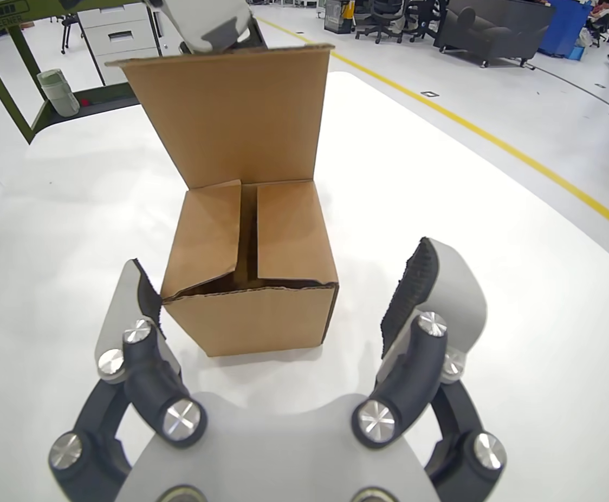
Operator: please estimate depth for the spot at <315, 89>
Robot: ~12.0 centimeters
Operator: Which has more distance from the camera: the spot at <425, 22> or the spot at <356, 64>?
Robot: the spot at <425, 22>
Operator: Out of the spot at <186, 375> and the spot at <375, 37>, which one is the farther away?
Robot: the spot at <375, 37>
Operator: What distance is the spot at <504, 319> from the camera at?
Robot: ~19.6 centimeters
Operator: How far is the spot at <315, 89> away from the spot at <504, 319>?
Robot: ~20.9 centimeters
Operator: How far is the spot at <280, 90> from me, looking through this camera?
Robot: ~11.8 centimeters
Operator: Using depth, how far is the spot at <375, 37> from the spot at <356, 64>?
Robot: ~154.6 centimeters
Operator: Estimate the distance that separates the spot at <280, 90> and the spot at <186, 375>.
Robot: ~17.9 centimeters
